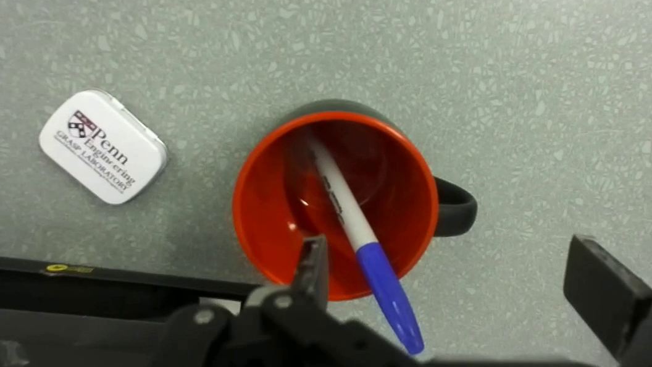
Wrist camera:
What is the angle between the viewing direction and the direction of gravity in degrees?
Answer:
19°
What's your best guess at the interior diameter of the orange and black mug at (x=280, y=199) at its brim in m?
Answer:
0.084 m
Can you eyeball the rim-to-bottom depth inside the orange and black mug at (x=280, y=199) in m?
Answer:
0.079 m
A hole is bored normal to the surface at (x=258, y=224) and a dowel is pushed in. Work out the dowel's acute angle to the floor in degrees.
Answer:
4°
